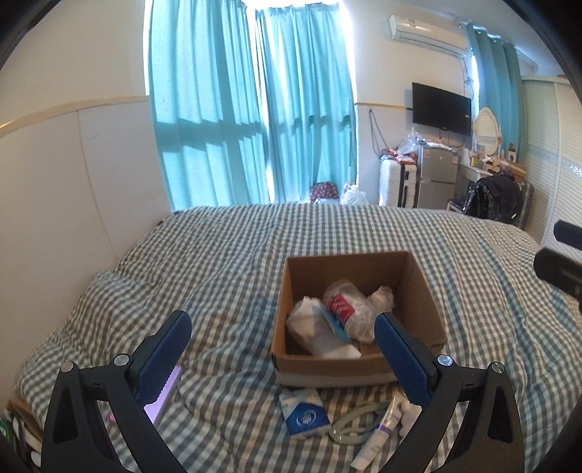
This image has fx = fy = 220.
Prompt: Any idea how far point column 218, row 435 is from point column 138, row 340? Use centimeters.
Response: They're about 23.3 cm apart.

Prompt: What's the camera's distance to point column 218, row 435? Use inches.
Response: It's 8.7 in away.

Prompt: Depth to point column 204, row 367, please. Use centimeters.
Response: Around 31.4 cm.

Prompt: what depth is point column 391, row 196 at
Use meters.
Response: It's 1.779 m away.

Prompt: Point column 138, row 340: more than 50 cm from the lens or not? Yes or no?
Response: No

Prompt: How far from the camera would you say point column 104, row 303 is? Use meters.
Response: It's 0.363 m away.

